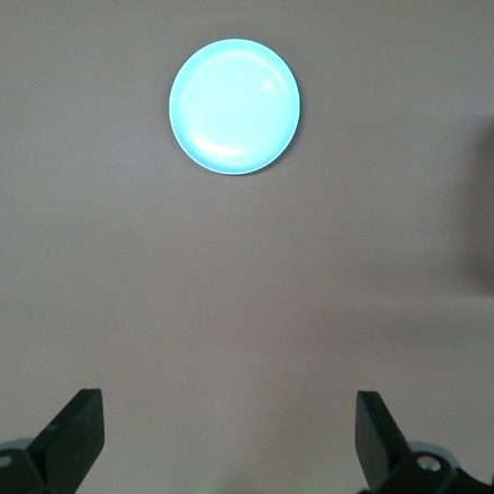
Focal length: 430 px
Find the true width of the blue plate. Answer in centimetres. around 18.4 centimeters
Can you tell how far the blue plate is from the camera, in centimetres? around 61.1 centimeters
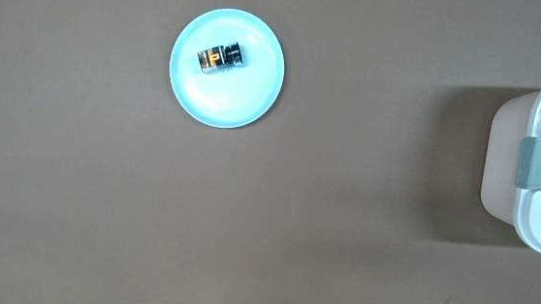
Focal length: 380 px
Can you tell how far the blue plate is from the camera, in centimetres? around 62.0 centimeters
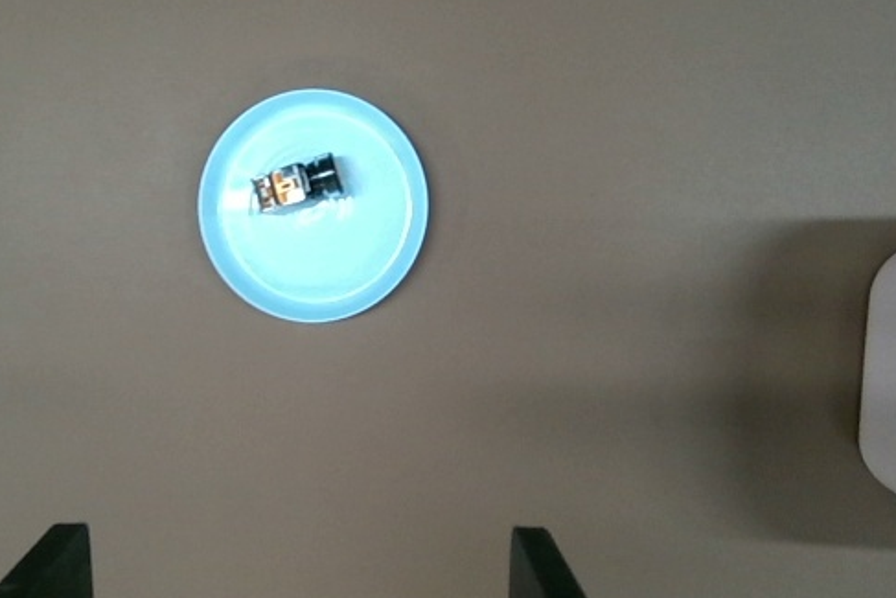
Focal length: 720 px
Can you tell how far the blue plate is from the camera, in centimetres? around 58.5 centimeters
